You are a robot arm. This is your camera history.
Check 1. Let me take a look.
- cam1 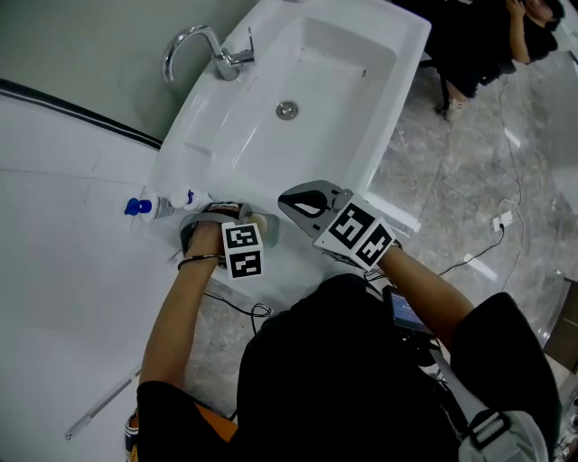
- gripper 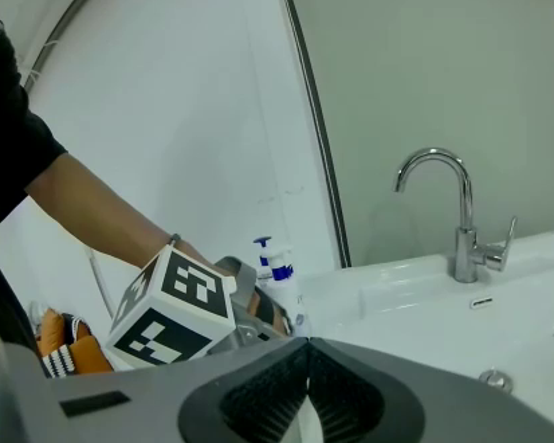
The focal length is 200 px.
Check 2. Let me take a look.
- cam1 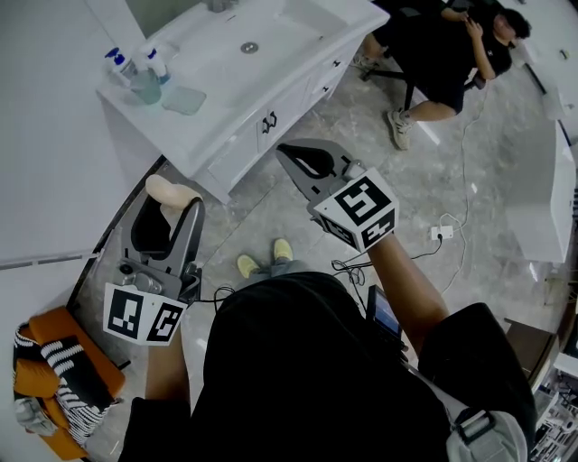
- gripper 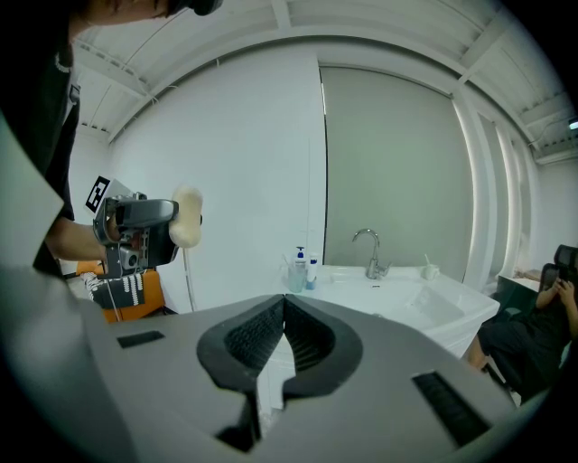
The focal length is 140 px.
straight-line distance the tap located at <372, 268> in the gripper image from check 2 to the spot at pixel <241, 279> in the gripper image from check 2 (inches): 31.1
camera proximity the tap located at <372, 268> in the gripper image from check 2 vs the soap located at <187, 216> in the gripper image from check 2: soap
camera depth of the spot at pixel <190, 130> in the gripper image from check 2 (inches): 34.1
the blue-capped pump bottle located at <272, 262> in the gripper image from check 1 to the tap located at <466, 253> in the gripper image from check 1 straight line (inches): 13.7
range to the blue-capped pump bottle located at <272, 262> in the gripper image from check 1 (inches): 11.0
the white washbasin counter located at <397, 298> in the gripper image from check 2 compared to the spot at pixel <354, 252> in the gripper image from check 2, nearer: white washbasin counter located at <397, 298> in the gripper image from check 2
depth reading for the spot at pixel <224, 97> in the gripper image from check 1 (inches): 18.2
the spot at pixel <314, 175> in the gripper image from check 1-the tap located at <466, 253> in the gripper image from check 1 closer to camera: tap located at <466, 253> in the gripper image from check 1
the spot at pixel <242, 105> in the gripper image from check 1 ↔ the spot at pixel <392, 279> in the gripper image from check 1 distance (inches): 20.2
